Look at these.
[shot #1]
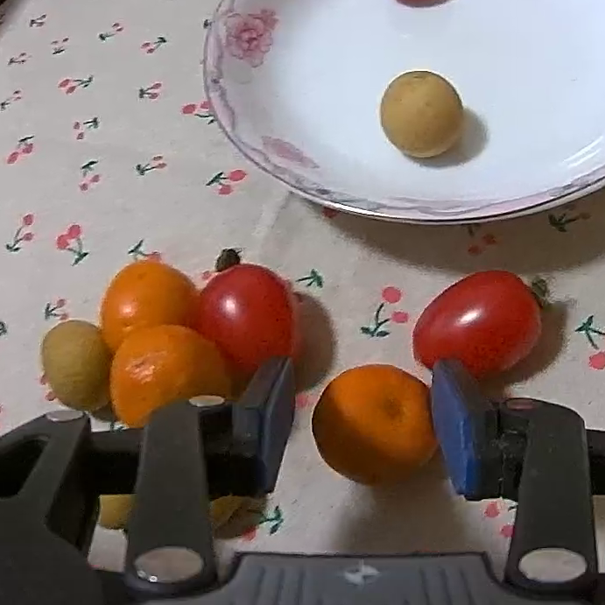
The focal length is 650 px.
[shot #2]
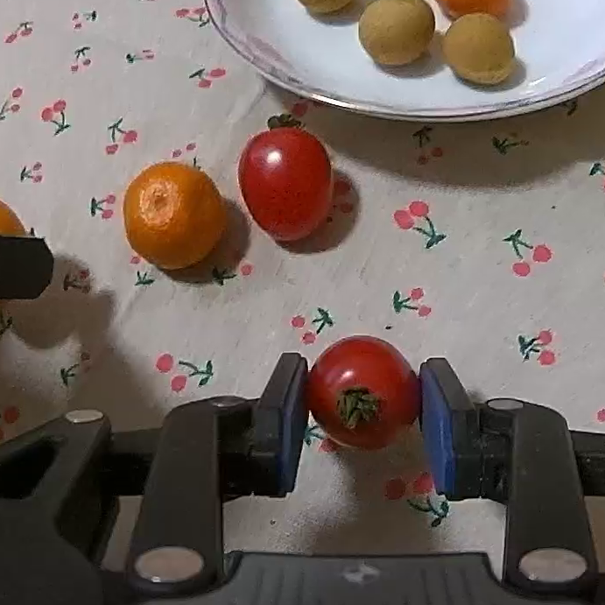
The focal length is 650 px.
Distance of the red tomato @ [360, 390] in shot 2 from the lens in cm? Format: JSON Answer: {"estimate_cm": 13.4}
